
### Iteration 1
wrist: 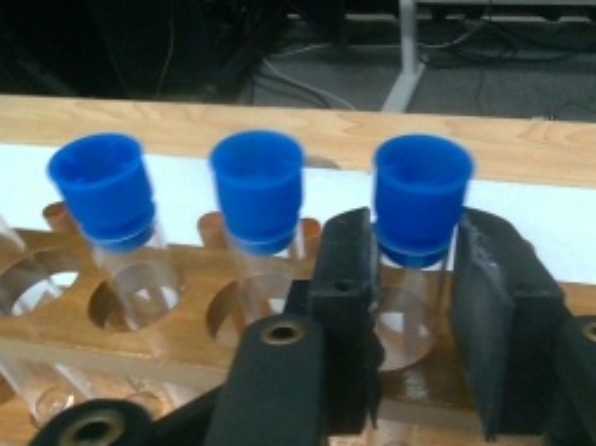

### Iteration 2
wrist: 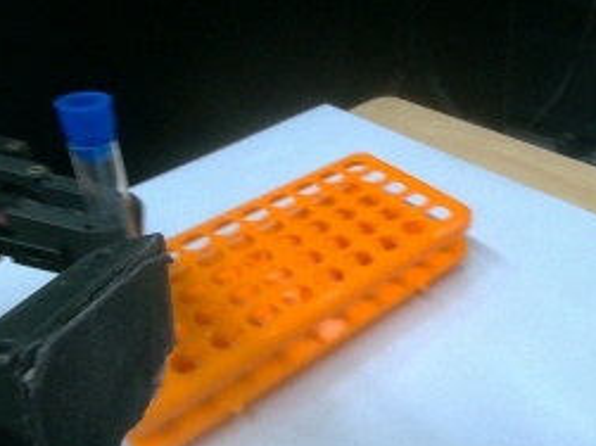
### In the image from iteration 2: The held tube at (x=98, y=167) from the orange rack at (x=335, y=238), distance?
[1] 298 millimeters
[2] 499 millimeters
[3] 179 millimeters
[3]

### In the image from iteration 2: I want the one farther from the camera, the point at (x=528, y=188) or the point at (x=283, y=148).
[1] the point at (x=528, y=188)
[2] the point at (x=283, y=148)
[2]

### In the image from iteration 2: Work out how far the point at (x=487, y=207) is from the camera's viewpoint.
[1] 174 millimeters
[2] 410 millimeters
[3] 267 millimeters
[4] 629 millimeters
[2]

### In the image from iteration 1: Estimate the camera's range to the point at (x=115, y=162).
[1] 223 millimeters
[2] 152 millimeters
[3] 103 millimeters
[3]

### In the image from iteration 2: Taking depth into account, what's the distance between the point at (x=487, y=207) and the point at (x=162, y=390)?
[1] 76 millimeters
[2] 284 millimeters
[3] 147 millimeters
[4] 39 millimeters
[2]

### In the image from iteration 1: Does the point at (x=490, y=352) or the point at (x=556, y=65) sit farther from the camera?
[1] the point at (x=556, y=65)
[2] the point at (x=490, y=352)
[1]

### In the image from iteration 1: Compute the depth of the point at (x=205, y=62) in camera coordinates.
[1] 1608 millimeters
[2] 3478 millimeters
[1]

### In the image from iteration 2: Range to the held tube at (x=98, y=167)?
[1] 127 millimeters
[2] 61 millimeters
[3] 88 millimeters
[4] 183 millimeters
[4]

